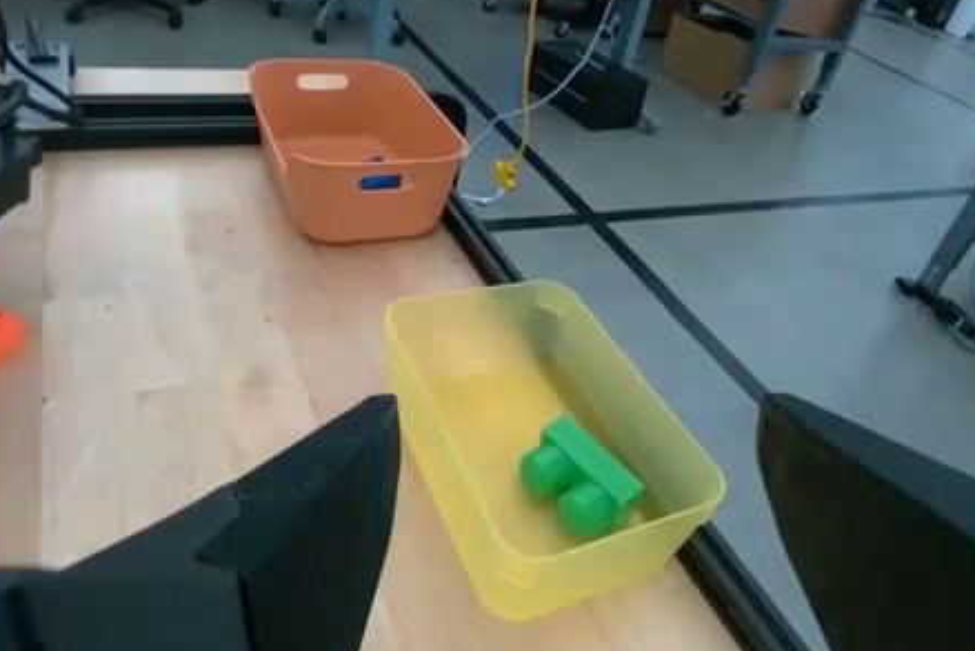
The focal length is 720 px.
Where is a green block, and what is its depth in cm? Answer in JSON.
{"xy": [571, 472], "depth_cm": 39.5}
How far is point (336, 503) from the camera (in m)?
0.078
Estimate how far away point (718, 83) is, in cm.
345.4
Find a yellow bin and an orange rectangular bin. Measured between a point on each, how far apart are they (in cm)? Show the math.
Yellow bin: pixel (507, 358), depth ≈ 47.9 cm
Orange rectangular bin: pixel (354, 196), depth ≈ 53.3 cm
Difference across the image ≈ 16.2 cm
Depth difference = 53.3 - 47.9 = 5.4 cm
Distance = √(difference across the image² + depth difference²) = √(16.2² + 5.4²) = 17.1 cm
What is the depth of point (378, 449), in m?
0.092
